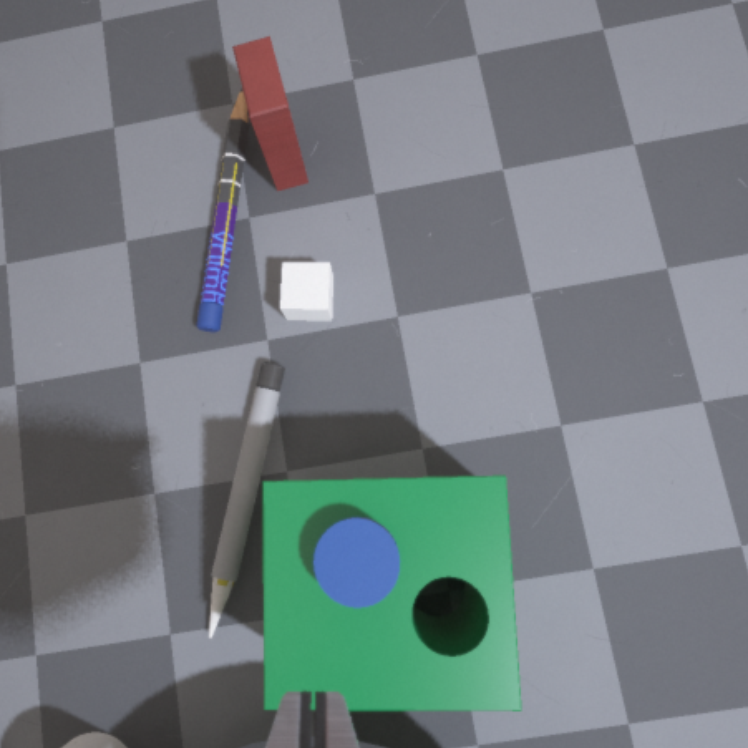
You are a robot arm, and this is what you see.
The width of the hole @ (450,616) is 2.4 centimetres.
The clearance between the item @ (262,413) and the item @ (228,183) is 2.5 centimetres.
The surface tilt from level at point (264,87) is 0°.
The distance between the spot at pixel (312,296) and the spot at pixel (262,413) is 5.4 centimetres.
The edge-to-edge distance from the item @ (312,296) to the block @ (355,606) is 7.2 centimetres.
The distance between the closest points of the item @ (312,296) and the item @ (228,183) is 2.7 centimetres.
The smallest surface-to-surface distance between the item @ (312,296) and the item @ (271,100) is 4.2 centimetres.
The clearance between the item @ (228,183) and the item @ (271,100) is 0.6 centimetres.
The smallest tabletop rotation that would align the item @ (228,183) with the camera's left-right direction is 84°.
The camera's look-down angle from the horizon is 80°.
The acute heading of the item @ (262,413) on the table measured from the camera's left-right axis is 78°.
